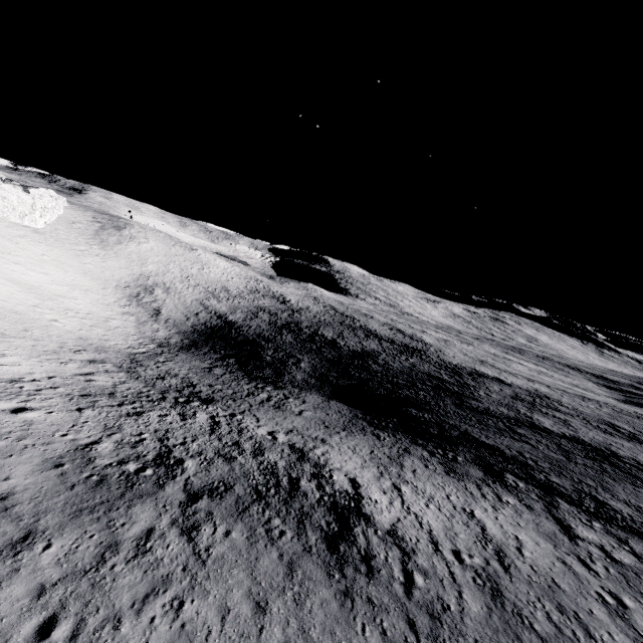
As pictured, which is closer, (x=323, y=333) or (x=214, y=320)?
(x=214, y=320)

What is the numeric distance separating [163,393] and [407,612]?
26.4m

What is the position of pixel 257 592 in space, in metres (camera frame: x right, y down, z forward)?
(-1.99, 8.45, 10.04)

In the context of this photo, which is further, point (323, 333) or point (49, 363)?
point (323, 333)

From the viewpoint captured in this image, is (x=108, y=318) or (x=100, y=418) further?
(x=108, y=318)

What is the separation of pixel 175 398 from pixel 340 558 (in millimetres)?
22126

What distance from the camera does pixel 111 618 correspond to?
8.19 m

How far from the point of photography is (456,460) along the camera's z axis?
26234 millimetres

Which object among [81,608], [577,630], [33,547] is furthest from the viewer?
[577,630]

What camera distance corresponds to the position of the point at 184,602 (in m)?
9.13

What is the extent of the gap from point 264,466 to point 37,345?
3011 centimetres

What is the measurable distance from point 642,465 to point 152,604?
44.0 m

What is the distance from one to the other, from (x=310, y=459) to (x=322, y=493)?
4.37 m

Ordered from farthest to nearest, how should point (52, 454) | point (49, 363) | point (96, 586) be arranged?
point (49, 363)
point (52, 454)
point (96, 586)

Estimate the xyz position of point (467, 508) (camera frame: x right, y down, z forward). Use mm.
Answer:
(8511, 10910, 18719)

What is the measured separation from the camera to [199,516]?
12977 millimetres

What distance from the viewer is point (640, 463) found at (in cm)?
3262

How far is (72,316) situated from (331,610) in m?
52.7

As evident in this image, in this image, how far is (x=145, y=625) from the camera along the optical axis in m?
8.23

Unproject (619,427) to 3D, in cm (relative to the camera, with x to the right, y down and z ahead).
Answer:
(4280, 1523, 4619)

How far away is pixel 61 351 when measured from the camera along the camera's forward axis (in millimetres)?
34219

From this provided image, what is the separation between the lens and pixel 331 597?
1050 centimetres

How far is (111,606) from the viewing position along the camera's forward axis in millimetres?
8492
